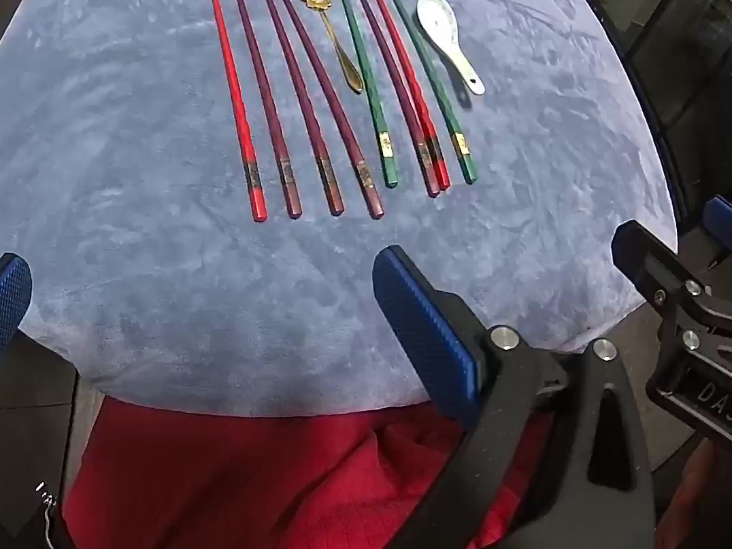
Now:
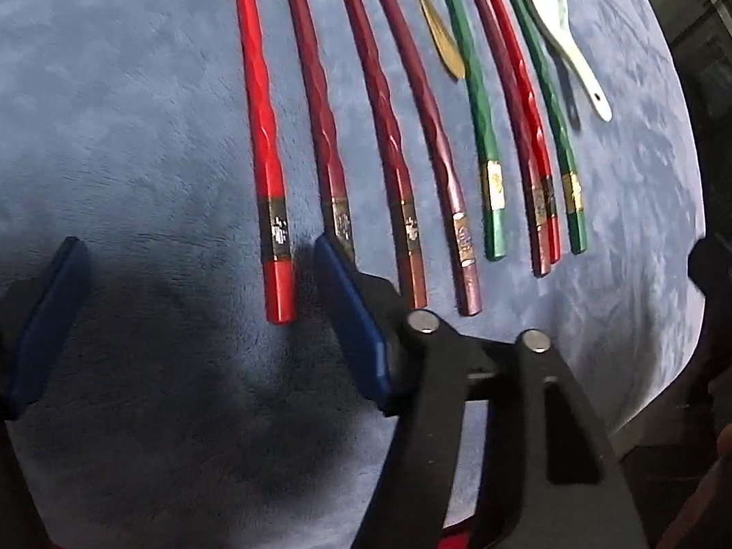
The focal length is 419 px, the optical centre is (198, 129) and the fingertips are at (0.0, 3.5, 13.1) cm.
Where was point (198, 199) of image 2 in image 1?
[214, 167]
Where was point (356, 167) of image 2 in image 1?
[296, 145]
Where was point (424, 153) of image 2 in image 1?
[337, 134]
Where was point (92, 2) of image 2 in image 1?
[152, 81]
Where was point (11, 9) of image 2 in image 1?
[109, 89]
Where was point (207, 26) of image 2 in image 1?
[213, 88]
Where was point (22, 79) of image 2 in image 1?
[122, 122]
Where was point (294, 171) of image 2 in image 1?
[261, 150]
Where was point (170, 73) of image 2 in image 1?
[196, 112]
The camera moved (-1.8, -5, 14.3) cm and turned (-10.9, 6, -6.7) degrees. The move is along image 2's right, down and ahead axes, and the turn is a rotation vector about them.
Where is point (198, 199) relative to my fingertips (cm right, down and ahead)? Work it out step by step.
Same point in image 1: (214, 167)
Lens distortion: small
Corrected for the turn = (214, 167) rotated by (10.9, -6, 6.7) degrees = (170, 86)
Disparity in y = 86 - 199 = -113 px
Pixels from centre = 86 - 129 = -43 px
Depth = (focal length * move down - pixels from centre * move ahead) / disparity = (419 * (-5) - (-43) * 14.3) / (-113) = (-2095 - (-614.9)) / (-113) = -1480.1 / (-113) = 13.1 cm
Right of the camera = (x - centre x) * depth / focal length = (198 - 198) * 13.1 / 419 = 0.0 cm
Down from the camera = (y - centre y) * depth / focal length = (199 - 129) * 13.1 / 419 = 2.2 cm
Offset = (right, down, depth) - fingertips = (0.0, 2.2, 13.1) - (0.0, 3.5, 13.1) = (0.0, -1.3, 0.0) cm
Between the fingers? maybe
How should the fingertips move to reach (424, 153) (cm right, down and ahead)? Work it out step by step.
Same point in image 1: (337, 134)
Lens distortion: too large to triangulate
Depth by eye ~ 14.5 cm
Right of the camera ~ 8.7 cm
Down from the camera ~ 0.9 cm
Offset = (right, down, depth) - fingertips = (8.7, 0.9, 14.5) - (0.0, 3.5, 13.1) = (8.7, -2.6, 1.4) cm
Between the fingers? no
